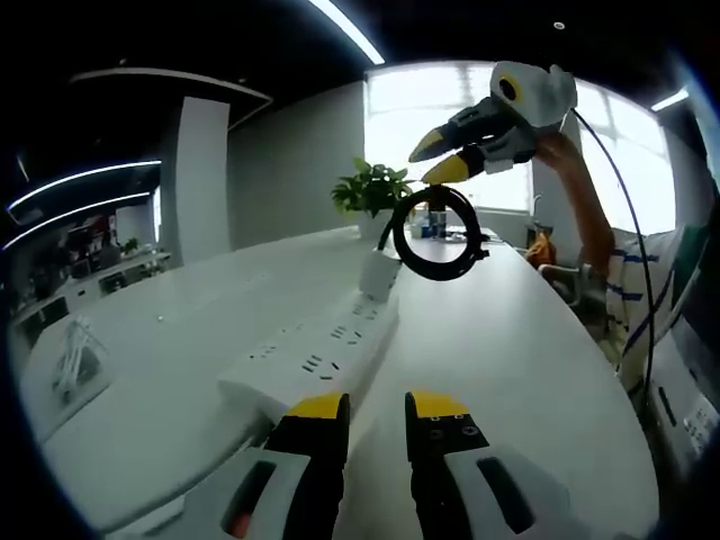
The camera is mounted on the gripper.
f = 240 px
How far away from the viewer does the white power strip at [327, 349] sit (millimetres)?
186 millimetres

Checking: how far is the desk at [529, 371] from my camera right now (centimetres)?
16.1 centimetres

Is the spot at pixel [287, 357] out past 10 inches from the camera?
no

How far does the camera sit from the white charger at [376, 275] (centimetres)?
27.2 centimetres

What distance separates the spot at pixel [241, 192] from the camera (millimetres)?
3346 millimetres

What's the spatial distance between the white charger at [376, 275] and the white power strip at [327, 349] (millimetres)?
114 millimetres

